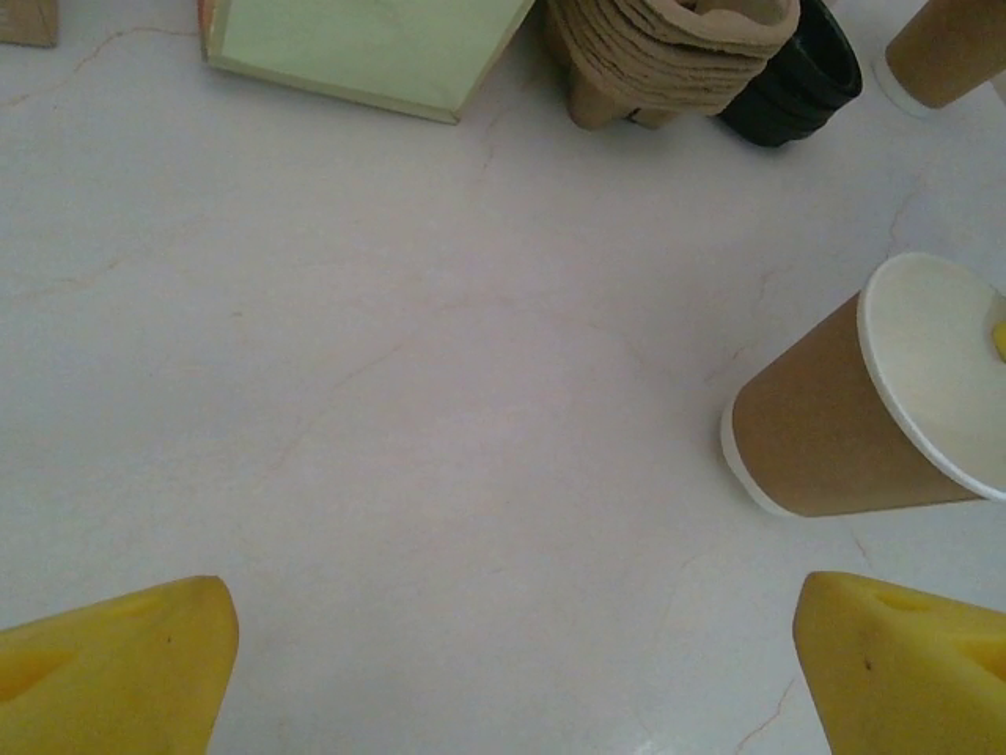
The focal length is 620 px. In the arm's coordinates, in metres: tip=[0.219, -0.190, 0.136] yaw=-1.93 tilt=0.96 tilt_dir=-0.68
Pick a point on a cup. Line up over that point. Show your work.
Cup: pixel (877, 416)
Where the gripper would land: (358, 639)
Gap right in the image ≈ 0.137 m
Gap up in the image ≈ 0.061 m
Image right, in the arm's axes = (cos(yaw), sin(yaw)) = (cos(-1.93), sin(-1.93)) = (-0.352, -0.936)
Image up, in the arm's axes = (-sin(yaw), cos(yaw)) = (0.936, -0.352)
Move = gap right × image right + gap up × image up = 0.137 × (-0.352, -0.936) + 0.061 × (0.936, -0.352) = (0.009, -0.150) m
Target = tip + move = (0.219, -0.190) + (0.009, -0.150) = (0.228, -0.340) m
Distance to move = √(0.009² + (-0.150)²) = 0.150 m
Lined up to begin with (within 0.02 m)? 0.150 ≥ 0.02, so no
